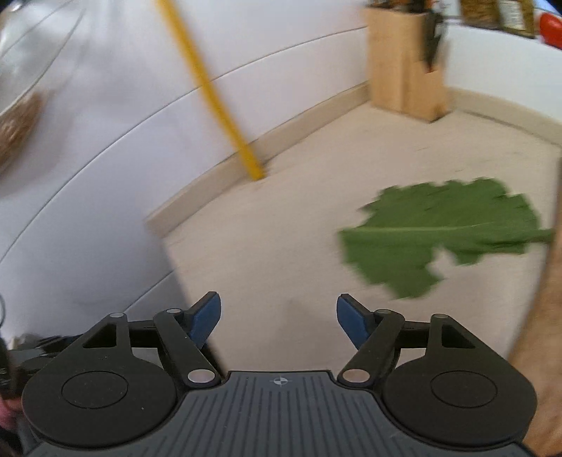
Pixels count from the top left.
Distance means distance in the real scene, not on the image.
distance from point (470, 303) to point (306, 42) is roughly 47 centimetres
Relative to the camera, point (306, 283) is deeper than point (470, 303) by 8 centimetres.
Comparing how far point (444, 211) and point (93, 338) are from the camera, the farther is point (444, 211).
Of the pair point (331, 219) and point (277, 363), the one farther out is point (331, 219).
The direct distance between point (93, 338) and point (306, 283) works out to 20 centimetres.
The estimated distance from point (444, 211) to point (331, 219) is 13 centimetres.
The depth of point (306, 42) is 38 centimetres.
